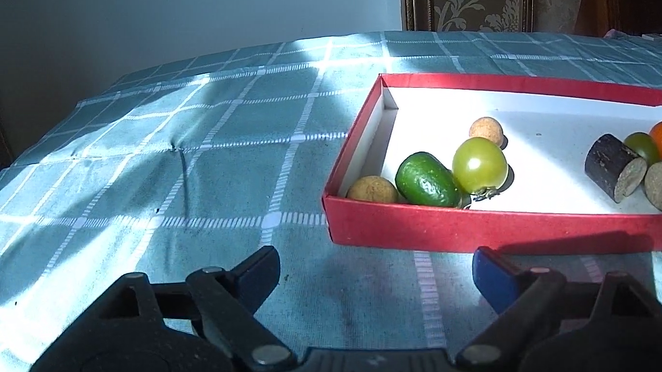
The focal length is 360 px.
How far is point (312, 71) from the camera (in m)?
0.468
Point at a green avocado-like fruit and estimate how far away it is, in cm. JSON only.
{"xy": [425, 181], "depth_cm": 19.6}
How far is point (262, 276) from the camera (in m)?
0.121
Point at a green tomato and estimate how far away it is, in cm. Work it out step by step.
Location: (478, 159)
Edges: (459, 146), (500, 187)
Apparent size = √((500 − 459)² + (187 − 146)²) = 58 px
True size ≈ 3.5 cm
Distance = focal length × true size / apparent size = 360 × 3.5 / 58 = 21.7 cm
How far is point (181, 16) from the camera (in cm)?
71.8
